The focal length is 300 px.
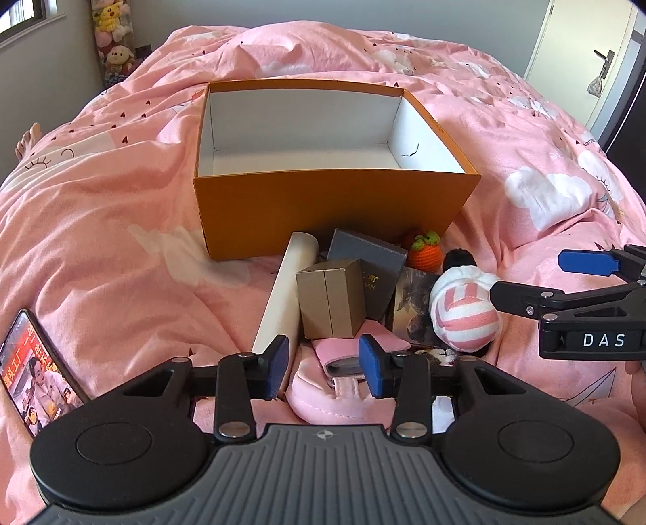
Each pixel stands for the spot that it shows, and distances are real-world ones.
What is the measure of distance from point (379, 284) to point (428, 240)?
0.092 metres

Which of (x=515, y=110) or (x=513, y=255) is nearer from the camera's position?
(x=513, y=255)

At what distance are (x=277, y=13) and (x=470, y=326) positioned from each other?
7.090 feet

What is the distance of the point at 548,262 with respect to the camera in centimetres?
27.4

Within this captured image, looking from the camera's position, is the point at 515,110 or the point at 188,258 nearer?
the point at 188,258

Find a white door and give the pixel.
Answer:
(582, 60)

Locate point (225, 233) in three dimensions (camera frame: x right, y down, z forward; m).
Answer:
(-0.098, -0.037, 0.288)

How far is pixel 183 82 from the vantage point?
52.4 centimetres

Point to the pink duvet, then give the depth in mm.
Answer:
[120, 225], 248 mm

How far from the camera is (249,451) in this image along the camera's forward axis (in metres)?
0.052

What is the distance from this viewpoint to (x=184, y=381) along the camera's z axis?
0.262 ft

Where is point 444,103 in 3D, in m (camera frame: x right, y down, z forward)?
(0.225, -0.312, 0.468)

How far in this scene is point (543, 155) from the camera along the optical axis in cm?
36.9

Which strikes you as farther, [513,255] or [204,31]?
[204,31]

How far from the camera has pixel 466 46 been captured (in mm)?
1025

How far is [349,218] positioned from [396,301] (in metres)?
0.100

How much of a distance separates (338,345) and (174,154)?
0.358 m

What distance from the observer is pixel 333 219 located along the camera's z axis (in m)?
0.309

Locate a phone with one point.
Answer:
(34,373)

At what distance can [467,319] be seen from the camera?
0.215 metres
